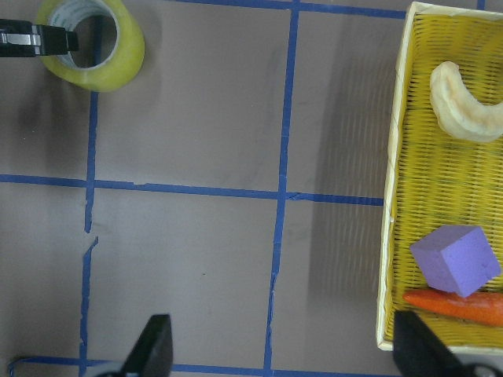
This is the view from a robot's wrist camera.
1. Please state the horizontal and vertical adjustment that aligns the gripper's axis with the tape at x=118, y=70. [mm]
172 mm left, 169 mm up
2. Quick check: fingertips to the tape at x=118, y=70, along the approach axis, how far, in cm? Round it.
Approximately 28 cm
